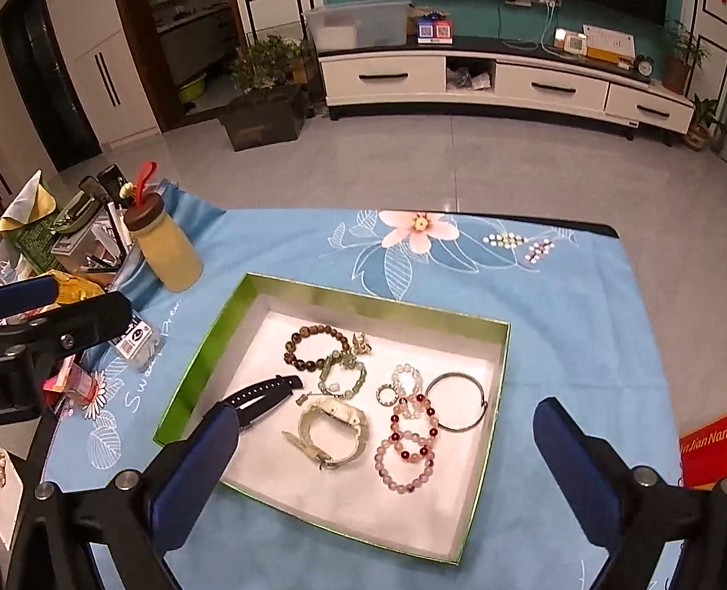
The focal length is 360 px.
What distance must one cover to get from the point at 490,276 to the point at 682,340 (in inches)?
34.72

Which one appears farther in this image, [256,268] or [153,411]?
[256,268]

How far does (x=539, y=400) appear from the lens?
1.017 feet

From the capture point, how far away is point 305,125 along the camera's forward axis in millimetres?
1737

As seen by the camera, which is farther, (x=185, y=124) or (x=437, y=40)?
(x=185, y=124)

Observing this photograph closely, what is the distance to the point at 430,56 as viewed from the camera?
1342 mm

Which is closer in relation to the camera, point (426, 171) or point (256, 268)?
point (256, 268)

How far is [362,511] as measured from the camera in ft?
0.890

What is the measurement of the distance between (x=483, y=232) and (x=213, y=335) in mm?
363

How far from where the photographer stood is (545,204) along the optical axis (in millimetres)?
1155

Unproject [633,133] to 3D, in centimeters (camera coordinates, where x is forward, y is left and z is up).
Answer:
(146.9, -156.0, 96.7)

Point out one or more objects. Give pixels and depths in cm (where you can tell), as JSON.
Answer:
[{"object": "silver bangle", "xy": [458, 403]}, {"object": "dark brown bead bracelet", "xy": [308, 351]}, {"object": "light-blue tablecloth", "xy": [556, 331], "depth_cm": 35.4}]

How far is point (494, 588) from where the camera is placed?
208 millimetres

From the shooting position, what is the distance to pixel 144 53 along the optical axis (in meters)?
1.693

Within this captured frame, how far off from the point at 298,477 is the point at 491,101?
69.41 inches

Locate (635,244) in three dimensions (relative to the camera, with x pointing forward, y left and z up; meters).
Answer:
(0.991, -0.970, 0.189)

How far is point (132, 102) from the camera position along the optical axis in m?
1.956

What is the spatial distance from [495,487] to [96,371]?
535 millimetres
